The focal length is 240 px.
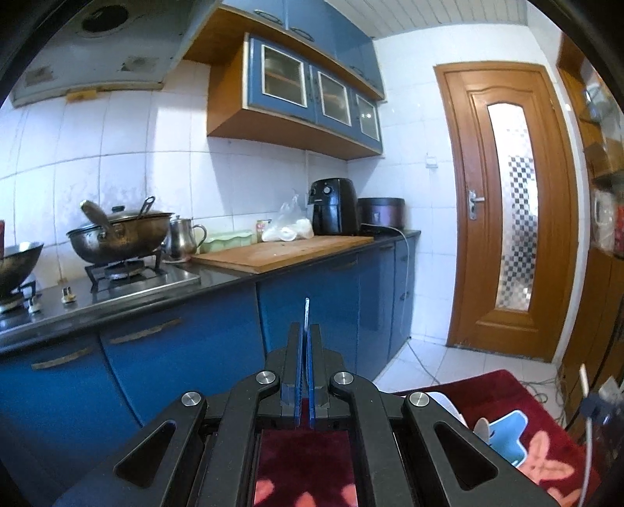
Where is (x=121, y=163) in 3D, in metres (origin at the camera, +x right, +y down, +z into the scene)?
(-0.700, -0.388, 0.643)

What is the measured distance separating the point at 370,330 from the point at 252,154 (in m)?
1.032

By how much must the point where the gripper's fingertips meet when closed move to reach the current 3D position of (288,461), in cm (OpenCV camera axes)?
(-2.9, 27.0, 15.5)

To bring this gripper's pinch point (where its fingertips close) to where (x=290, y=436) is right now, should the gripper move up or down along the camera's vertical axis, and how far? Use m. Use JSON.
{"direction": "down", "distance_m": 0.258}

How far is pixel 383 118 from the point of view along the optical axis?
1.412 metres

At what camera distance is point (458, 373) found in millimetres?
1138

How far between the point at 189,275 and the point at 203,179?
598 millimetres

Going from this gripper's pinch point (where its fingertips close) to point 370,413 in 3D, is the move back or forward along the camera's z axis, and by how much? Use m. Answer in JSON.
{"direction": "back", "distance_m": 0.073}

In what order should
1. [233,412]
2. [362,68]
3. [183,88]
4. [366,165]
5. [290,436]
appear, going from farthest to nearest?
[366,165] > [362,68] > [183,88] > [290,436] > [233,412]

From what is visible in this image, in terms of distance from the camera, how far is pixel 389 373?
1271 millimetres

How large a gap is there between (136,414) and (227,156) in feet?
3.448

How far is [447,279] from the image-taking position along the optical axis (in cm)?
138.5

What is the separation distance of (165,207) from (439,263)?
1.553 m

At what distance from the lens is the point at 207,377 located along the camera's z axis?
47.9 centimetres

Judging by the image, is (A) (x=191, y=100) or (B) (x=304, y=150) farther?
(B) (x=304, y=150)

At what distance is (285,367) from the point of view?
80mm

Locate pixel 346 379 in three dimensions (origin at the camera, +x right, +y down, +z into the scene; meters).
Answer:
(0.013, 0.038, 0.074)

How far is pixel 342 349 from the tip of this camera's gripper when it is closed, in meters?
0.838

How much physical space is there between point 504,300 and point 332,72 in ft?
5.577

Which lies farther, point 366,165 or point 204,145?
point 366,165

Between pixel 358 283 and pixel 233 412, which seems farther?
pixel 358 283

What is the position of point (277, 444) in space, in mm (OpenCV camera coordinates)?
(-50, 298, 322)

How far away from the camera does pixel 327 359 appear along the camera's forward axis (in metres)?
0.090

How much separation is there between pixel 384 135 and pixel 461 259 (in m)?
0.989

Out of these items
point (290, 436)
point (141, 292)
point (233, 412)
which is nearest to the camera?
point (233, 412)

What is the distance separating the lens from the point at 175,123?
77.3 centimetres

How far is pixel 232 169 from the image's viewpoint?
1.025m
